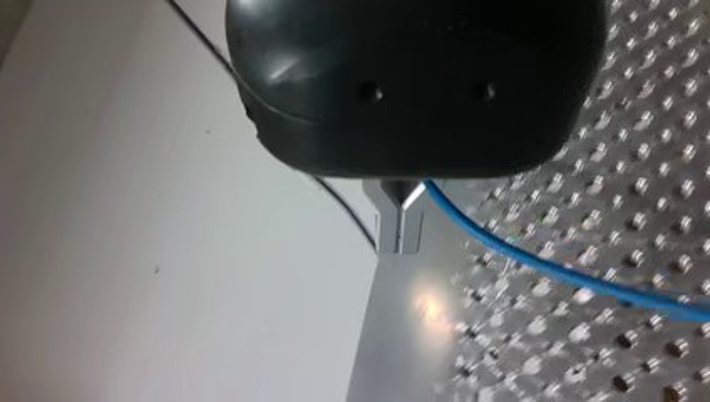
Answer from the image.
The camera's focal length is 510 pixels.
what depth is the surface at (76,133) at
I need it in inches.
63.9in
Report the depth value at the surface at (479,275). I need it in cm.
27.6cm
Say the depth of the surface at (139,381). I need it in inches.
48.1in
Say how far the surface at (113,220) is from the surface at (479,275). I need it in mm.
1365mm
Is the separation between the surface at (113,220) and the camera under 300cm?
yep
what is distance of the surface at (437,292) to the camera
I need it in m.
0.282m
